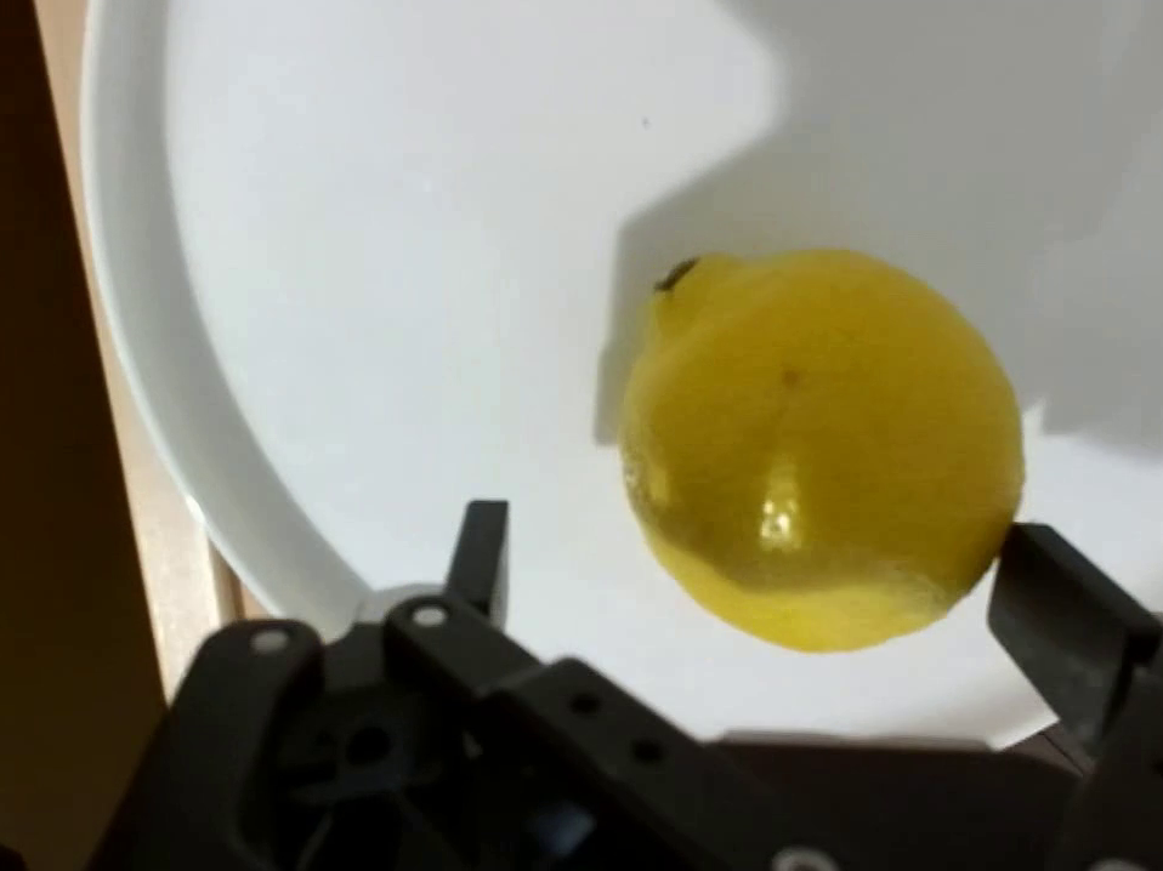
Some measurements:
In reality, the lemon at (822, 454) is 6.6 cm wide.
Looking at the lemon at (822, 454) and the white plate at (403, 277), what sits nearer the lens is the lemon.
